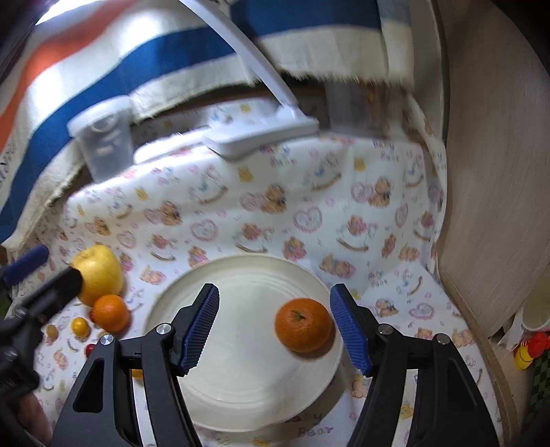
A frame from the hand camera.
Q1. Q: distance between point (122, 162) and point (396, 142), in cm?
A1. 36.6

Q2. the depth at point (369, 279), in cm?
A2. 25.5

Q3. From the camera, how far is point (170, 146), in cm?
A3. 24.2

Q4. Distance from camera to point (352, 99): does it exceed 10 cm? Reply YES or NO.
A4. YES.

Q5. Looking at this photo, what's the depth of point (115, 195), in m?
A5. 0.216

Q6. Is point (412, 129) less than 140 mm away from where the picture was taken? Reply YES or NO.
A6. NO.

